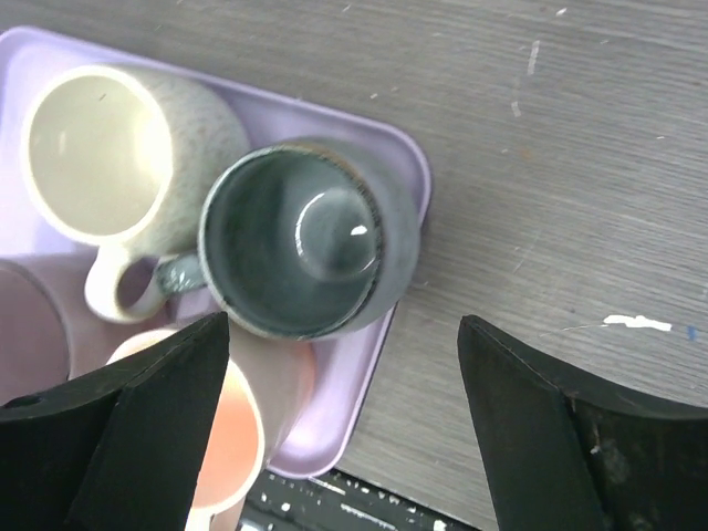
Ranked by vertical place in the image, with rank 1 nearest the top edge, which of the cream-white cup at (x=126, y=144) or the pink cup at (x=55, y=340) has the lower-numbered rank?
The cream-white cup.
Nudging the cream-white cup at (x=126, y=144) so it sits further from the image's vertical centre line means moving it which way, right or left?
Left.
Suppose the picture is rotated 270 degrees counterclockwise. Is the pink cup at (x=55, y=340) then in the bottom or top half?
Top.
